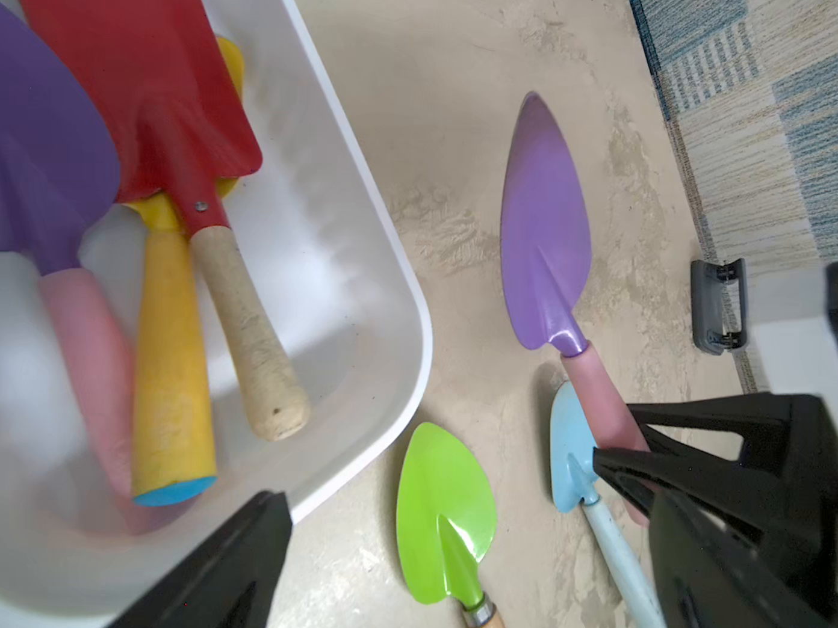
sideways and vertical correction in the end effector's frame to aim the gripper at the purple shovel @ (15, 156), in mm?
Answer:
The gripper should go 176 millimetres to the left and 59 millimetres up.
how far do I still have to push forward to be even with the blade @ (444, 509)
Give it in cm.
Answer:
The blade @ (444, 509): 10.1 centimetres.
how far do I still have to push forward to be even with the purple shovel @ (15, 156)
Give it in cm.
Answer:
9.7 centimetres ahead.
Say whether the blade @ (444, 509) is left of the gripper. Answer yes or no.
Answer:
yes
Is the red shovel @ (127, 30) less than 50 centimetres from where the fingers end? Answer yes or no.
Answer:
yes
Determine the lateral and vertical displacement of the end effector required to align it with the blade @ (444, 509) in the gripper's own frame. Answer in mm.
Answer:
The sideways and vertical offset from the gripper's axis to the blade @ (444, 509) is 17 millimetres to the left and 143 millimetres down.
